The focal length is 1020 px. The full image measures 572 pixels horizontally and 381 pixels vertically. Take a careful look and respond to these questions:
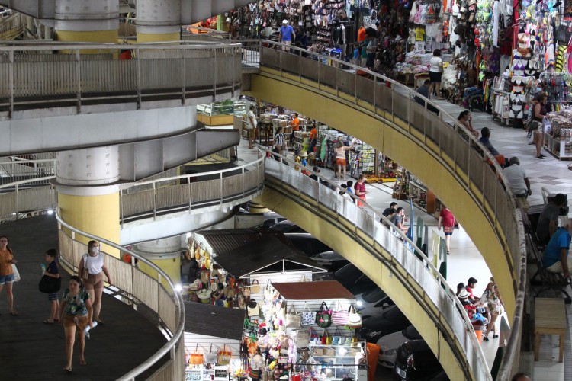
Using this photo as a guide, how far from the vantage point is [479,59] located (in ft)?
95.7

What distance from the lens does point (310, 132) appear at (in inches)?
1501

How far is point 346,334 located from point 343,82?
7.62 m

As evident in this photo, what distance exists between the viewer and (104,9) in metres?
19.6

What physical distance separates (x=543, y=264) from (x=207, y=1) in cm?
1572

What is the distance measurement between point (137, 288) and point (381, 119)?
1173 cm

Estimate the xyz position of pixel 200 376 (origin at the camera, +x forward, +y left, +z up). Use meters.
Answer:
(21.84, 1.85, -3.99)

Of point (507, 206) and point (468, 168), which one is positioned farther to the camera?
point (468, 168)

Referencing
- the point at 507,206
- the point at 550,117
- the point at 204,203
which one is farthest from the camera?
the point at 204,203

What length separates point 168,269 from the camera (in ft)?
100.0

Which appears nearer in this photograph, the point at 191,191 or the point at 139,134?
the point at 139,134

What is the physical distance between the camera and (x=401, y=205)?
31.1 meters

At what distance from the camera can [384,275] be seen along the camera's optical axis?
23953 millimetres

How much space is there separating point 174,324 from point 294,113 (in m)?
28.7

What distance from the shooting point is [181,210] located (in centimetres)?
2647

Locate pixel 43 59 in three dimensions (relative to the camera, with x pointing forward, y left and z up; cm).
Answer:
(1727, 412, 224)

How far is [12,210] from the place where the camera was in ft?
75.1

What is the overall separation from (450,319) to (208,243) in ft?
36.5

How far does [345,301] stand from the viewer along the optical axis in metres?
23.4

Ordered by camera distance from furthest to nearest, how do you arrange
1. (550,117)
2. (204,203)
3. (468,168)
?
(204,203)
(550,117)
(468,168)

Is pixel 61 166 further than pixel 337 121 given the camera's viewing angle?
No

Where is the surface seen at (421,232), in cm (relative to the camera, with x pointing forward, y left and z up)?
(2472, -329, -103)

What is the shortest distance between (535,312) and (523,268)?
607 millimetres
